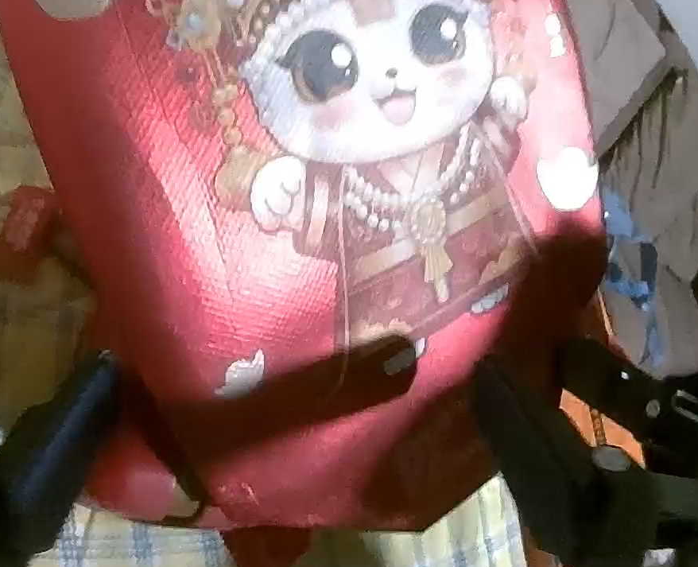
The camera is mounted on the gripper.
### please estimate depth for the spot at 609,386
15.8 cm

### Give me the range from the camera to the spot at 531,460.
8.9 cm

### Give the depth of the spot at 627,277 relative to the camera.
110.4 cm

### Please tell me the depth of the spot at 210,184 as seen from the camera.
9.1 cm

### the spot at 50,118 further from lens than the spot at 53,386
Write 1 for yes and 0 for no.
0

### What's the 3D distance the spot at 50,118 to the spot at 609,386?
18.4 cm

### Check: the spot at 79,537 nearer than 30 cm to camera? Write 1 for yes and 0 for no.
1

### What's the as-the-crow-flies distance from the spot at 531,460 to the spot at 53,386?
16.7 cm

